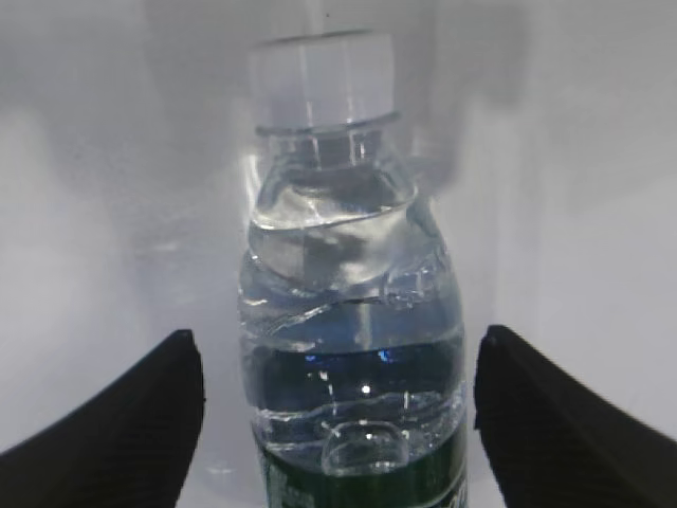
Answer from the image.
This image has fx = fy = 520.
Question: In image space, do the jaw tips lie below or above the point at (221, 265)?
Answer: below

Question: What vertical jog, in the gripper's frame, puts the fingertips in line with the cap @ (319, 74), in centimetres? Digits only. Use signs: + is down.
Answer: -5

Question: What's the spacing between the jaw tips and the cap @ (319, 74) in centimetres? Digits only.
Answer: 7

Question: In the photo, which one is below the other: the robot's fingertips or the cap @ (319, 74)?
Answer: the robot's fingertips

